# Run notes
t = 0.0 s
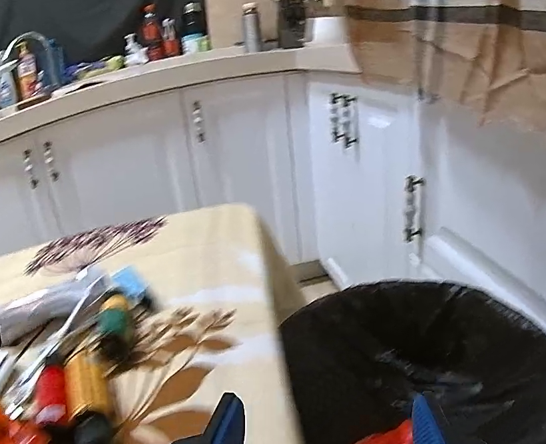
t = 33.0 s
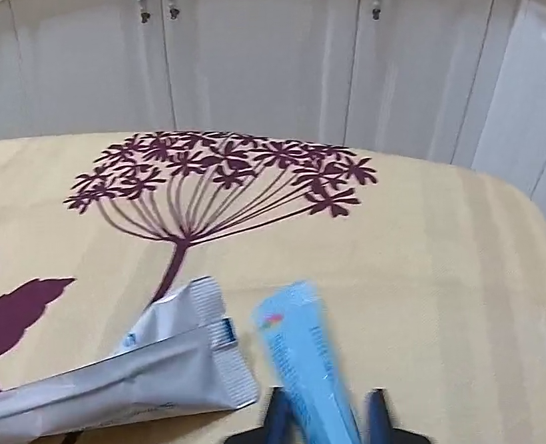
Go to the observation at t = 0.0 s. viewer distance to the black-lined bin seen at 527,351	31.0 cm
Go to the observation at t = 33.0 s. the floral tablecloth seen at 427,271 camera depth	16.1 cm
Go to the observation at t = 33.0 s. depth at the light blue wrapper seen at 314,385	11.1 cm
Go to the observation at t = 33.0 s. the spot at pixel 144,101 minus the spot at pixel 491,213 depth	80.8 cm
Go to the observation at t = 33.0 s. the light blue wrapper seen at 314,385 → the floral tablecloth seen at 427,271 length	7.7 cm
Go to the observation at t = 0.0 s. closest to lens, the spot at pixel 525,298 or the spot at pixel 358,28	the spot at pixel 525,298
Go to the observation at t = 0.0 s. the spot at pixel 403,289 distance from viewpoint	40.6 cm
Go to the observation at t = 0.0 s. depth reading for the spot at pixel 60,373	21.3 cm
